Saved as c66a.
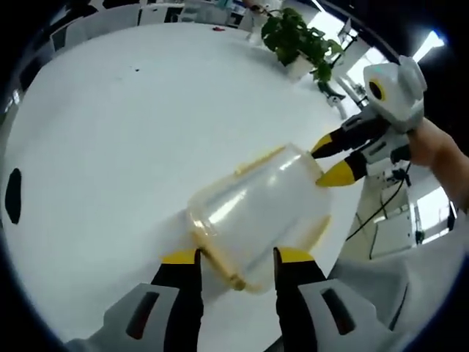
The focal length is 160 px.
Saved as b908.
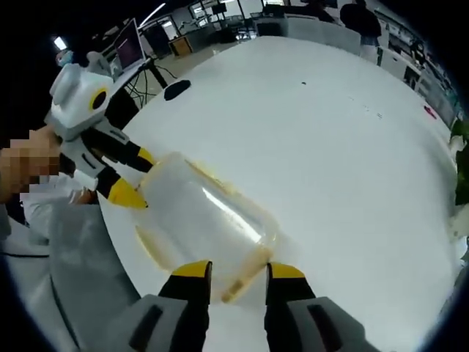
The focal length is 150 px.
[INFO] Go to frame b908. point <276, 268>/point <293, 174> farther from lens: Point <293, 174>.
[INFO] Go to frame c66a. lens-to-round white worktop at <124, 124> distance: 18.6 centimetres.
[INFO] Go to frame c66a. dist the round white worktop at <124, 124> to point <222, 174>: 17.5 centimetres.
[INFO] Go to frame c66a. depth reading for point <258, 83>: 38.4 centimetres.
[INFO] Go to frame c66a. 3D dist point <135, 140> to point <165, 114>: 6.9 centimetres.
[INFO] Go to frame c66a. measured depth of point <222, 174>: 22.0 centimetres.
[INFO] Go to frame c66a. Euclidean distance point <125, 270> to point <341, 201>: 42.9 centimetres.
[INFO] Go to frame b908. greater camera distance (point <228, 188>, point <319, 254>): Point <228, 188>.
